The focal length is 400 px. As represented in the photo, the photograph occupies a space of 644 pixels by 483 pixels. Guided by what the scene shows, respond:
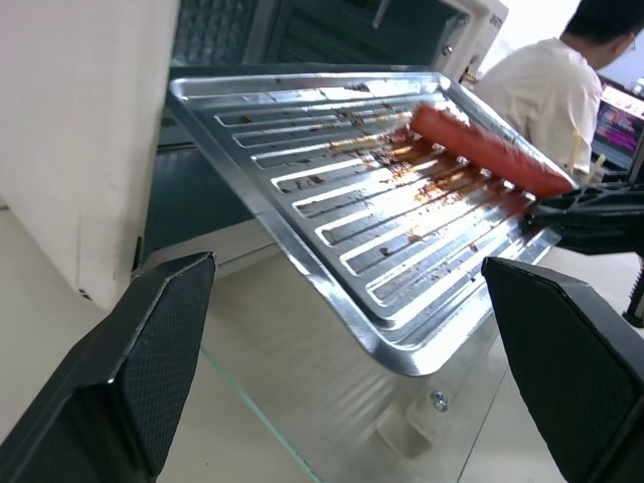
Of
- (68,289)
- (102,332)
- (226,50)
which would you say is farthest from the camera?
(226,50)

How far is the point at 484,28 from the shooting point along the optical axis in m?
0.35

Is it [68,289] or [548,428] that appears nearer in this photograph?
[548,428]

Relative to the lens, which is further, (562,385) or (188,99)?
(188,99)

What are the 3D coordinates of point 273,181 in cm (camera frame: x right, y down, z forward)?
(-2.1, -2.6, 17.0)

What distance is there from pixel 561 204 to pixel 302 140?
0.17 metres

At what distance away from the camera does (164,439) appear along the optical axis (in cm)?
6.9

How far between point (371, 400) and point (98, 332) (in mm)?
178

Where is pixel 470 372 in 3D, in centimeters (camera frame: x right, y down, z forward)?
(9.6, 8.4, 25.6)

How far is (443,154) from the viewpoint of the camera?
0.878 feet

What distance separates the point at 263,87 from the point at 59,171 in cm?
11.2

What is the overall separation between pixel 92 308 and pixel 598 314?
206 millimetres

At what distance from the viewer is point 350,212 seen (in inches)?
7.17

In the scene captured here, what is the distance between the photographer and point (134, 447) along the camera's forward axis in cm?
6.2

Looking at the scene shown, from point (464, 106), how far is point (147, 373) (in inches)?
13.59

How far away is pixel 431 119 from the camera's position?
0.865ft

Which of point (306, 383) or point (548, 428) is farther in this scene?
point (306, 383)

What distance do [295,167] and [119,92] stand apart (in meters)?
0.08

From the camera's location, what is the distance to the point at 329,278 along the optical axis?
0.464 ft

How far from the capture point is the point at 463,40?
14.10 inches

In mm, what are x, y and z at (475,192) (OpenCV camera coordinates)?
(97, -32, 249)

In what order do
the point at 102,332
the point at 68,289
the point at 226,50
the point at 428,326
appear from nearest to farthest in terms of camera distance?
the point at 102,332
the point at 428,326
the point at 68,289
the point at 226,50

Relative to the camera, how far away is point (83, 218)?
0.546 ft
